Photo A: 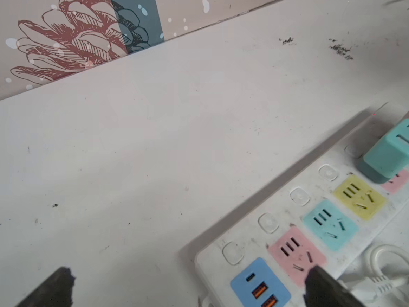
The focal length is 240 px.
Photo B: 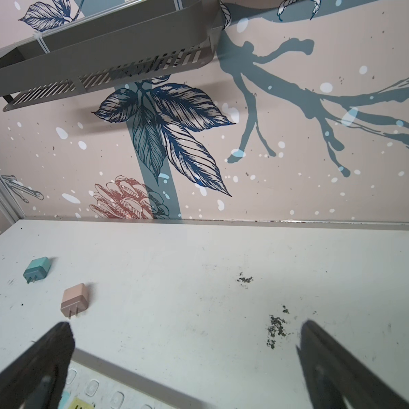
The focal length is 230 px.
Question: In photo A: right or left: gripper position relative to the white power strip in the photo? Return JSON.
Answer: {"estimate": "left"}

